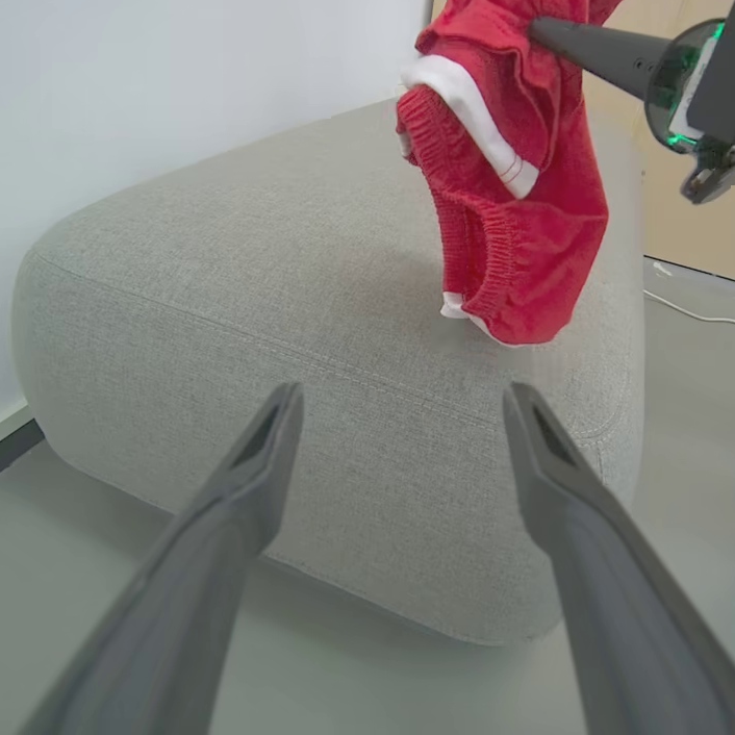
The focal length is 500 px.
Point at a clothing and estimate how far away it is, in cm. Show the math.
Position in the image: (492, 117)
Edges: (404, 151), (597, 167)
Span in the image = √((597 - 404)² + (167 - 151)²) = 194 px
Real span ≈ 10.8 cm
Depth = focal length × real span / span in the image = 500 × 10.8 / 194 = 27.8 cm
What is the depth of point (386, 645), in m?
0.514
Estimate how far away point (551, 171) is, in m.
0.281
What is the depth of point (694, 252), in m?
1.361
